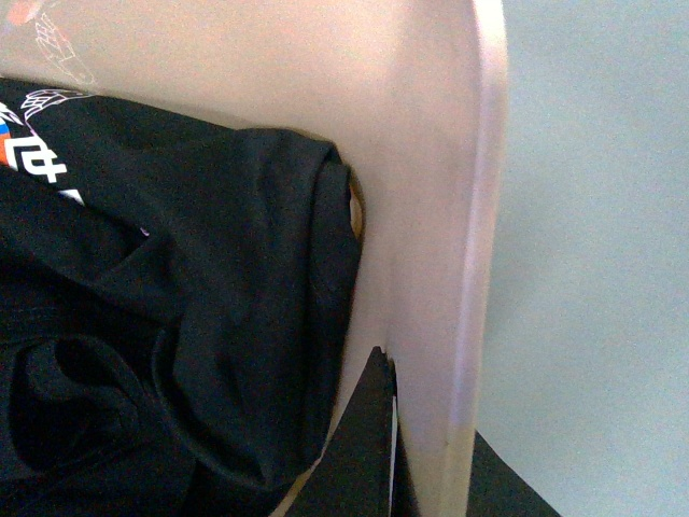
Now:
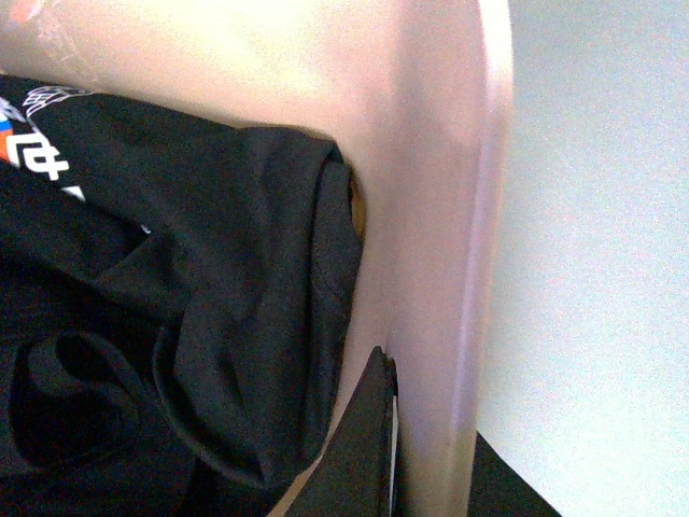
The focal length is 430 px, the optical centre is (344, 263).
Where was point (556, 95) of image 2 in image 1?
[549, 93]
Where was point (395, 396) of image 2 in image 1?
on the gripper
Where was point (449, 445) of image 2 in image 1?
on the gripper
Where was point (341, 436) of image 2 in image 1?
on the gripper
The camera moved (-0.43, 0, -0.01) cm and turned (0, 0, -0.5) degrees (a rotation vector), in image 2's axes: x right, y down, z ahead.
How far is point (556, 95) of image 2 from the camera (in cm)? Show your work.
Match in image 1: (549, 93)
Lens distortion: small
With the camera's turn undone = (549, 93) rotated by (0, 0, 0.5) degrees = (550, 95)
Disparity in x = 550 - 556 = -6 px, too small to triangulate
Depth by eye ≈ 33.7 cm
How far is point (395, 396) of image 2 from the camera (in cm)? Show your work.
Match in image 1: it moves with the camera, so can't triangulate
Depth by eye ≈ 8.5 cm
